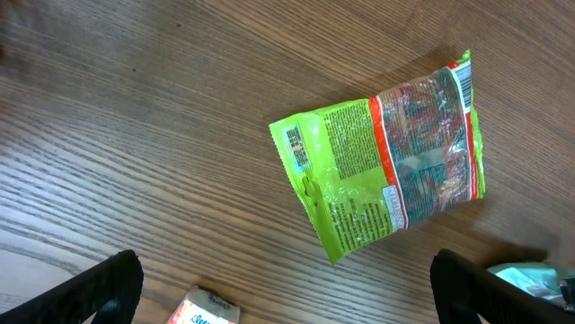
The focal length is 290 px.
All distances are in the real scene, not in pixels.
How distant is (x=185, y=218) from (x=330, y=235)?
12.8cm

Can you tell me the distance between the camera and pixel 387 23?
235 mm

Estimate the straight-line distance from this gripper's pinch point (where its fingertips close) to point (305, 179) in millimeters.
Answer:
154

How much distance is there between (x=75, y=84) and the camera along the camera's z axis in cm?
20.8

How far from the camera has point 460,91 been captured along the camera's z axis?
0.233 metres

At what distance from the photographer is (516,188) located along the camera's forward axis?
30.3 centimetres

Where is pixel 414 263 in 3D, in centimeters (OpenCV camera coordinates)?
(13.3, 10.6, 30.6)

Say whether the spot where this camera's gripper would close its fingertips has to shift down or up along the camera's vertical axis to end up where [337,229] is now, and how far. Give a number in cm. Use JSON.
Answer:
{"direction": "down", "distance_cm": 2.6}

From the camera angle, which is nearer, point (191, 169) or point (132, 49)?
point (132, 49)

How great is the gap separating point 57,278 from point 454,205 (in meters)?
0.356

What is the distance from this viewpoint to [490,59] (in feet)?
0.852

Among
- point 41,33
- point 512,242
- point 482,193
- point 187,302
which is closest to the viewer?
point 41,33

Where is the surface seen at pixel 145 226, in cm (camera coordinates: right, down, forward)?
(-12.1, 5.4, 24.6)

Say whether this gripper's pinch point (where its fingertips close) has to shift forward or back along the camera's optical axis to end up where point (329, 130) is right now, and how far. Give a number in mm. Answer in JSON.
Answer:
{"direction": "forward", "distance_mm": 140}

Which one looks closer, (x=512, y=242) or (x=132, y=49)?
(x=132, y=49)

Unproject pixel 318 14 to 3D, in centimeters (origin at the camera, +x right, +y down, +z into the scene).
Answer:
(2.3, -11.4, 22.4)

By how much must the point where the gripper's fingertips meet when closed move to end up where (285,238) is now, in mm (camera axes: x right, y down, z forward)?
(-2, 37, 176)

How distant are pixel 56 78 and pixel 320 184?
0.212 meters

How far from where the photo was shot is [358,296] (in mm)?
305

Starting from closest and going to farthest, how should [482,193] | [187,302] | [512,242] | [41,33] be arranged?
[41,33] → [187,302] → [482,193] → [512,242]

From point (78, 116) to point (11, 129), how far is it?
46 millimetres

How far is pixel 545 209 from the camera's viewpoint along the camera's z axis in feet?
1.045

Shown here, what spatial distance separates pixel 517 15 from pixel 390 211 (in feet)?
0.672

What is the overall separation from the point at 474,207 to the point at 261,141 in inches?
9.15

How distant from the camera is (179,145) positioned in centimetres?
23.2

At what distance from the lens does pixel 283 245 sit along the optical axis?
0.895 feet
